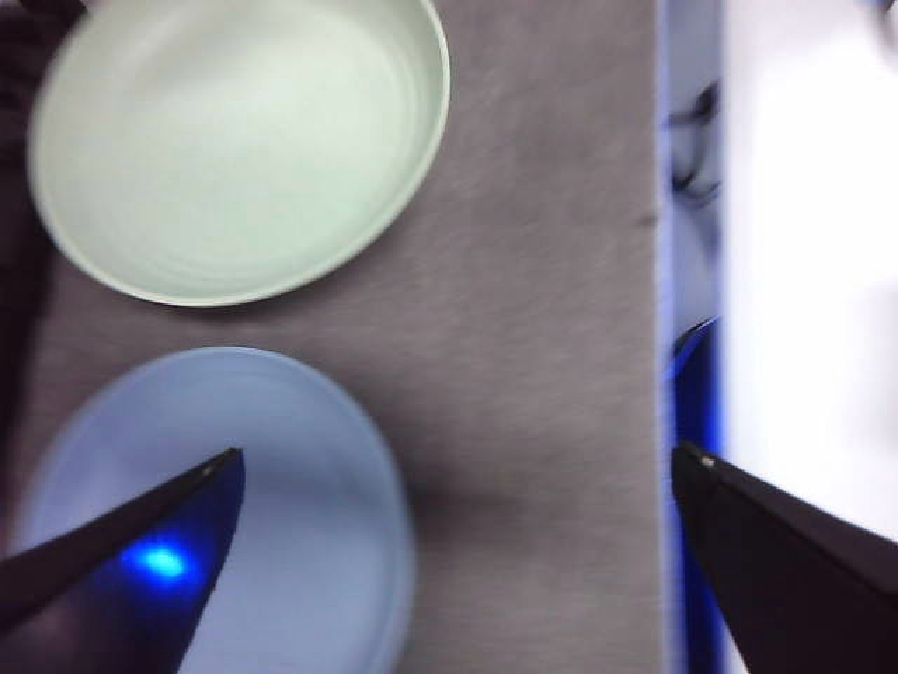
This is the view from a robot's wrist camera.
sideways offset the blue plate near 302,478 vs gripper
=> 3.1 in to the left
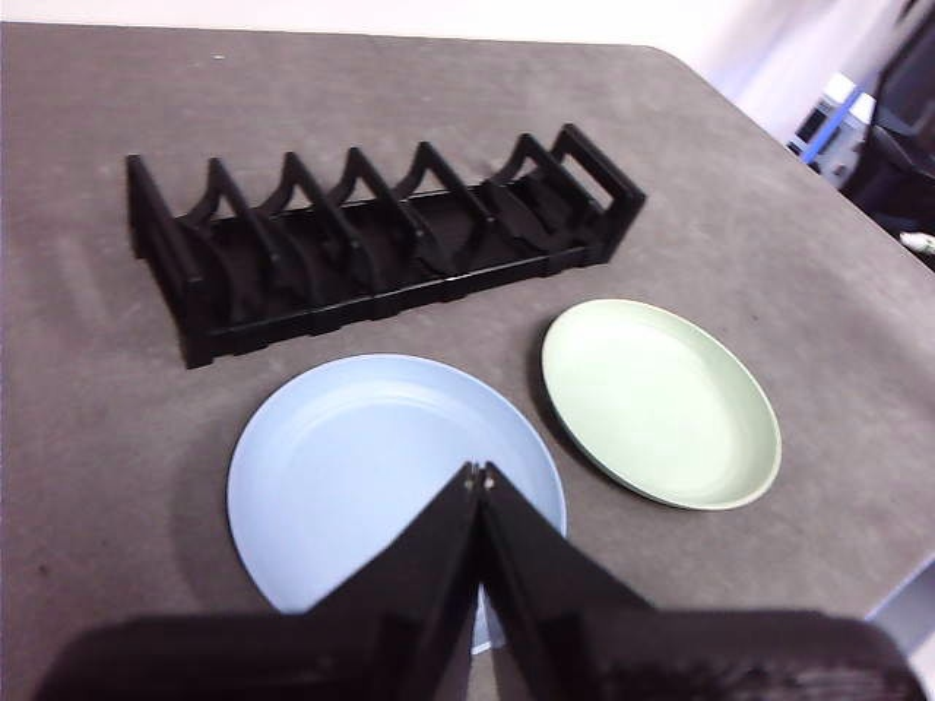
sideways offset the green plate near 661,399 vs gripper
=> 5.9 in to the right
